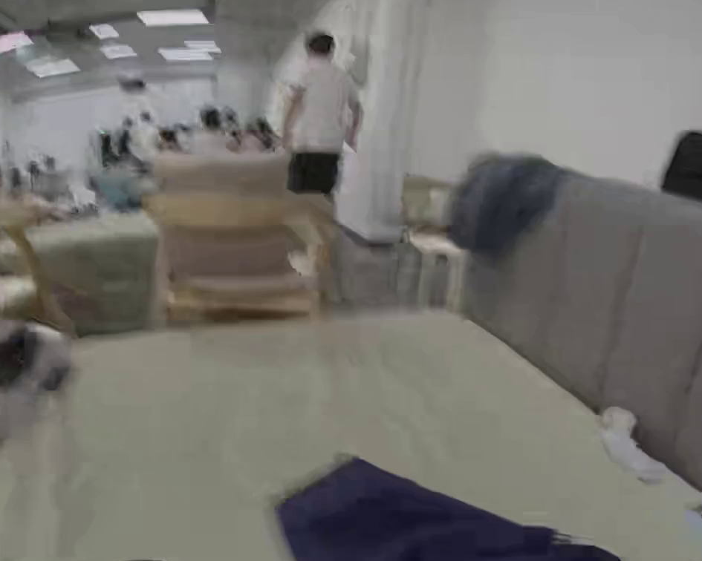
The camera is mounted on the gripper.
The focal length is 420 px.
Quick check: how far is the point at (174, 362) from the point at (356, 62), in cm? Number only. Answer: 363.8
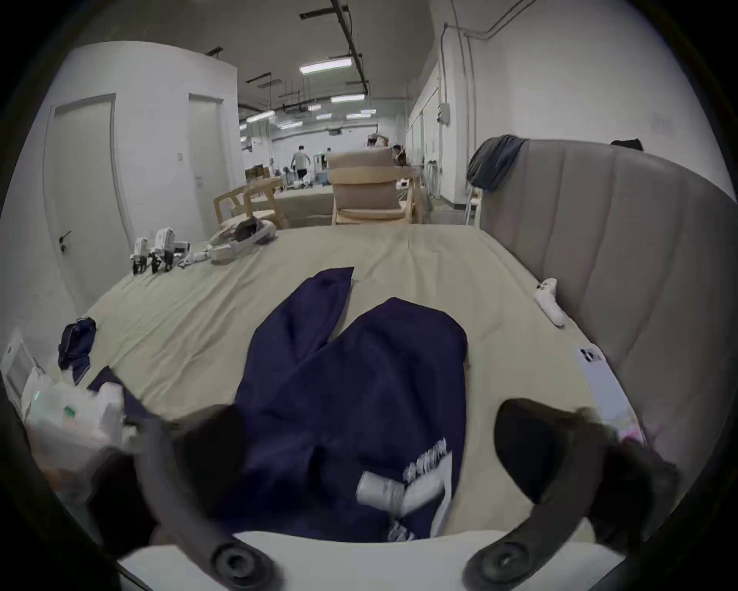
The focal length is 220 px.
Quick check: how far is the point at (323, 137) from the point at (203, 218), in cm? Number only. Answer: 556.7
